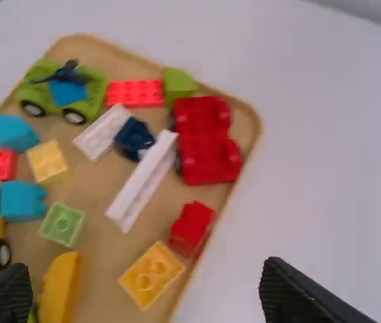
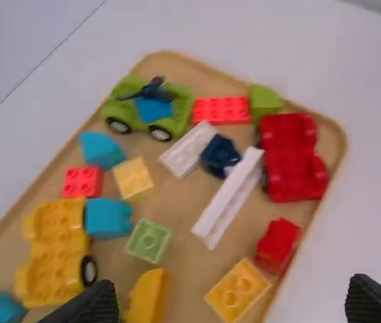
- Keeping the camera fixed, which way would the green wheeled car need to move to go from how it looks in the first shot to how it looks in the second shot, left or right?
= right
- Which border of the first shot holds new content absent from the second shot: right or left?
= right
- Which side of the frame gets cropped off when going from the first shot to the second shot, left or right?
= right
